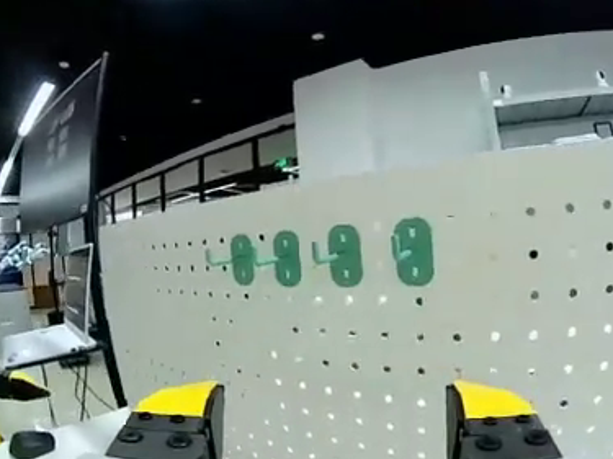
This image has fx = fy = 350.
**Distance from camera: which is greater, point (525, 118) or point (277, 118)?**
point (277, 118)

**Depth comparison between point (144, 242) and point (164, 412): which is farther?**
point (144, 242)

**What's the depth to point (283, 128) (centimeters)? Round it. Spell it out.**
three hundred eighty-six centimetres

**What's the distance from my viewpoint to point (437, 458) (centimeters)? Round it. Spell it out.**
twenty-one centimetres

**What depth does the camera see point (561, 222) at (centimeters)? Round it. Spell it out.**
seventeen centimetres

**Measure point (561, 222) to point (277, 118), straight line. Give it in centimeters. Round it. Spell it out.**
three hundred ninety-six centimetres

